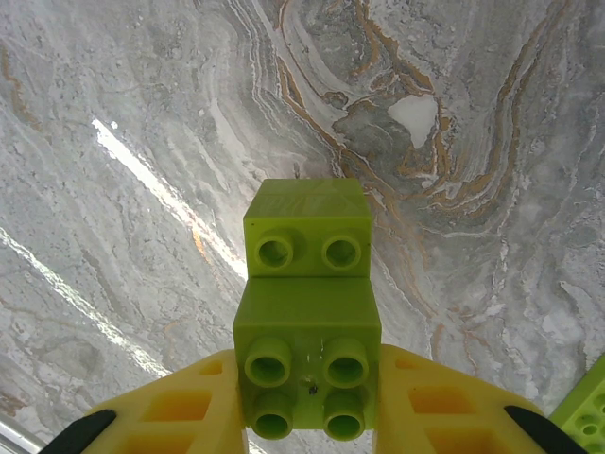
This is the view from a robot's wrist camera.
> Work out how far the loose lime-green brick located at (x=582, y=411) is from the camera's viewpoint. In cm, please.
About 19.4 cm from the camera.
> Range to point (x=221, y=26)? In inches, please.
The depth is 5.6 in.
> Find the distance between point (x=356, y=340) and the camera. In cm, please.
I'd estimate 8.0 cm.
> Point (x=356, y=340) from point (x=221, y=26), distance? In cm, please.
12.8 cm or so.
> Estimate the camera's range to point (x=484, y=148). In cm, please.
15.6 cm from the camera.
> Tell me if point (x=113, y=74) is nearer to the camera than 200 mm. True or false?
True
